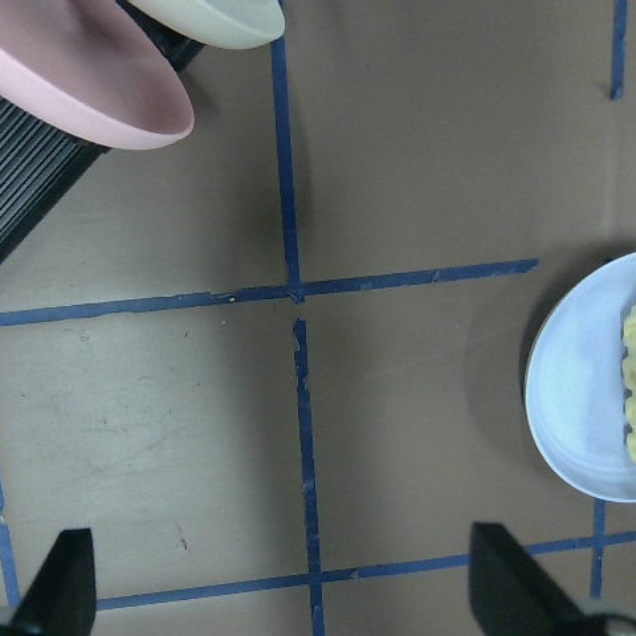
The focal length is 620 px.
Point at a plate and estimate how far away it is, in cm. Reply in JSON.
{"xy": [574, 376], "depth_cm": 48.6}
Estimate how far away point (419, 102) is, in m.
0.433
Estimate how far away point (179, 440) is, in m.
0.481
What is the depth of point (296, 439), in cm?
48.8
